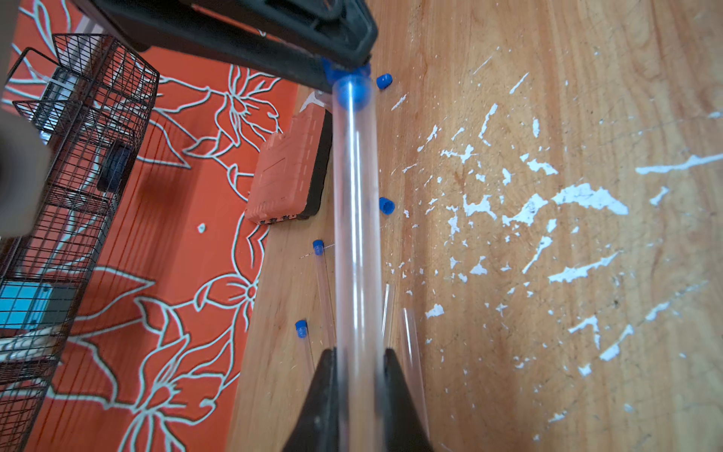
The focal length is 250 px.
Input: What's the camera's distance to the surface at (643,178) in millimeters? No need to be exact.
Output: 146 millimeters
Input: What's the camera's distance to the surface at (264,135) in millimeters? No need to be exact.
Output: 680 millimeters
Input: What's the camera's distance to the surface at (653,280) in millimeters? No need to be exact.
Output: 134 millimeters
Input: What's the camera's distance to the surface at (504,289) in millimeters? No need to be exact.
Output: 188 millimeters
Input: What's the camera's distance to the surface at (464,355) in millimeters? No need to be exact.
Output: 198 millimeters
